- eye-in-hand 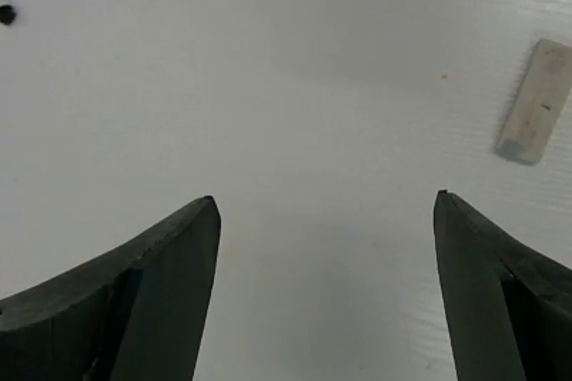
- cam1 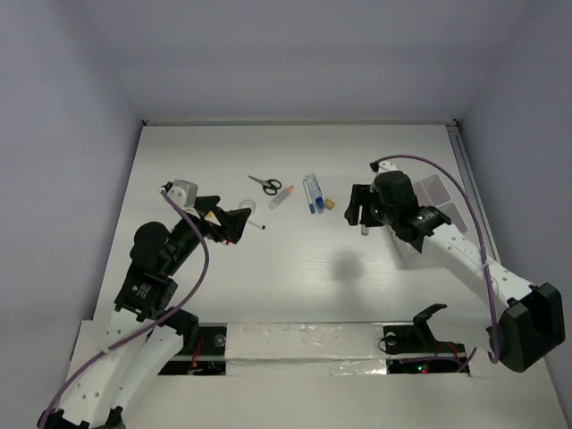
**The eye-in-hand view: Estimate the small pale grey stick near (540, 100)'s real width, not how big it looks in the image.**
0.9 inches

